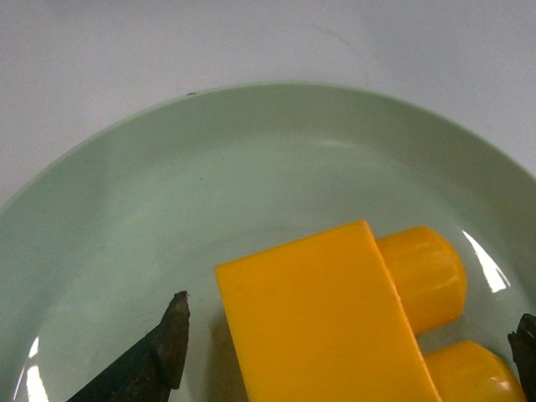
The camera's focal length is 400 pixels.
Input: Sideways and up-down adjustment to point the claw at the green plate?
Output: left 4 cm, then up 2 cm
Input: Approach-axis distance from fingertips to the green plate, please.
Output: ~5 cm
